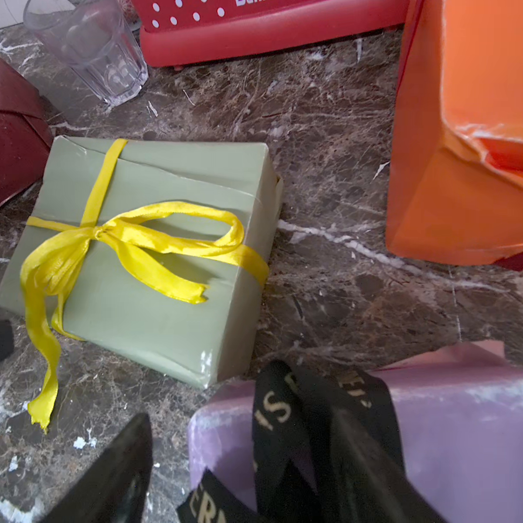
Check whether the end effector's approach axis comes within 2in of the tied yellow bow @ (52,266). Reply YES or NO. NO
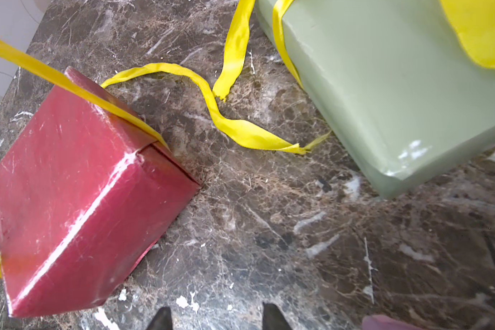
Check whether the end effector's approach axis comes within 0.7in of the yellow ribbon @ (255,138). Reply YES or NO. NO
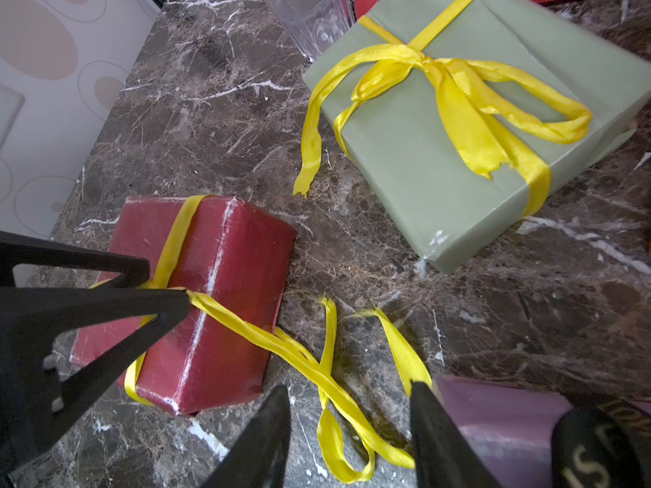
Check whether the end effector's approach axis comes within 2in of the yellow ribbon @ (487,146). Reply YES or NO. NO
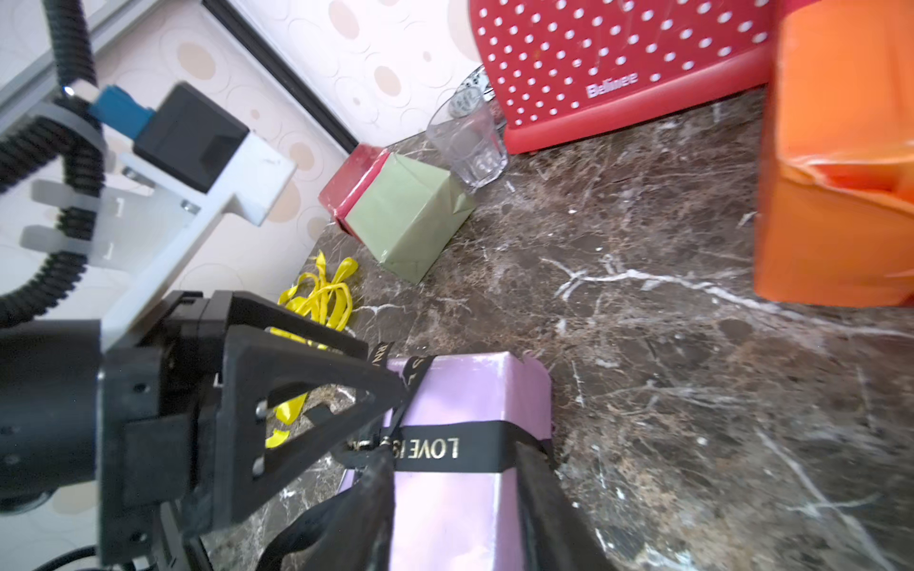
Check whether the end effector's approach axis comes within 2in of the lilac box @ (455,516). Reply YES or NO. NO
